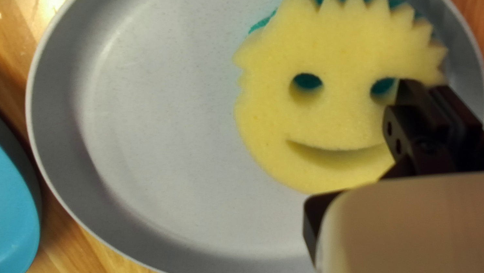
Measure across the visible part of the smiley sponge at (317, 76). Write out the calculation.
True size ~ 6.9 cm
Edge pixels: (250, 33), (381, 117)
Size in pixels = sqrt((381 - 250)**2 + (117 - 33)**2) = 156 px
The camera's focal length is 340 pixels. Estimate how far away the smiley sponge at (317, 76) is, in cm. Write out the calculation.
Depth = focal length * true size / size in pixels = 340 * 6.9 / 156 = 15.0 cm
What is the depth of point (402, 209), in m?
0.072
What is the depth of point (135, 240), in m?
0.238
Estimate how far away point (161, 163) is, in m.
0.220
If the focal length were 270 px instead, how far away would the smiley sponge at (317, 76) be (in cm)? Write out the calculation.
Depth = focal length * true size / size in pixels = 270 * 6.9 / 156 = 11.9 cm
